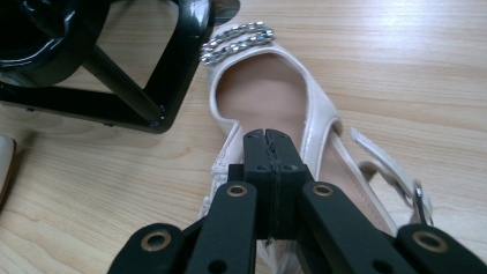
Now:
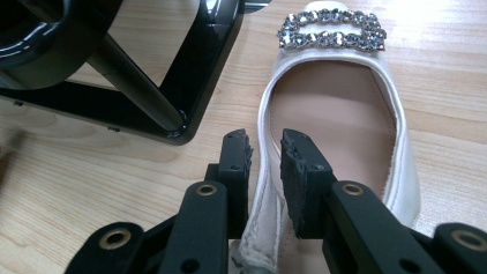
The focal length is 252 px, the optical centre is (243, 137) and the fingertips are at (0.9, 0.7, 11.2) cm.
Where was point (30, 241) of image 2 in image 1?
[41, 216]
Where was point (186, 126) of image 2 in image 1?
[164, 117]
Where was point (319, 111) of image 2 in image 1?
[255, 98]
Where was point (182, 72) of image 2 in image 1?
[162, 75]
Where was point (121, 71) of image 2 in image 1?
[108, 71]
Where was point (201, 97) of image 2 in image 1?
[177, 94]
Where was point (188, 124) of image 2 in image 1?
[166, 115]
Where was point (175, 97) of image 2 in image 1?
[156, 95]
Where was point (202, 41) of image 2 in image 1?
[178, 50]
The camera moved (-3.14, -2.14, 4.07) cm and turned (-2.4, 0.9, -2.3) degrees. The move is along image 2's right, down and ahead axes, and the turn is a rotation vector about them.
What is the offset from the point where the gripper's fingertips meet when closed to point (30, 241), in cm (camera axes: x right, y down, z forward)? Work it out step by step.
Same point in image 1: (41, 216)
Lens distortion: small
Without the rotation = (41, 216) rotated by (2.4, -0.9, 2.3) degrees = (34, 197)
Shift in y = 197 - 241 = -44 px
Pixels from centre = 197 - 137 = 60 px
Depth = (focal length * move down - pixels from centre * move ahead) / shift = (252 * (-2.14) - 60 * 4.07) / (-44) = (-539.28 - 244.2) / (-44) = -783.48 / (-44) = 17.8 cm
Right of the camera ≈ -15.2 cm
Down from the camera ≈ 7.4 cm
Offset = (right, down, depth) - fingertips = (-15.2, 7.4, 17.8) - (0.9, 0.7, 11.2) = (-16.1, 6.7, 6.6) cm
Would the fingertips close on that exact spot? no
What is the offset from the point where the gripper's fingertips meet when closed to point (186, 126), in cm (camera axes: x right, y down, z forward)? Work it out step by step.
Same point in image 1: (164, 117)
Lens distortion: small
Without the rotation = (164, 117) rotated by (2.4, -0.9, 2.3) degrees = (160, 103)
Shift in x = 160 - 186 = -26 px
Pixels from centre = 160 - 243 = -83 px
Depth = (focal length * move right - pixels from centre * move ahead) / shift = (252 * (-3.14) - (-83) * 4.07) / (-26) = (-791.28 - (-337.81)) / (-26) = -453.47 / (-26) = 17.4 cm
Right of the camera = (x - centre x) * depth / focal length = (186 - 243) * 17.4 / 252 = -3.9 cm
Down from the camera = (y - centre y) * depth / focal length = (126 - 137) * 17.4 / 252 = -0.8 cm
Offset = (right, down, depth) - fingertips = (-3.9, -0.8, 17.4) - (0.9, 0.7, 11.2) = (-4.8, -1.5, 6.2) cm
Would the fingertips close on that exact spot? no
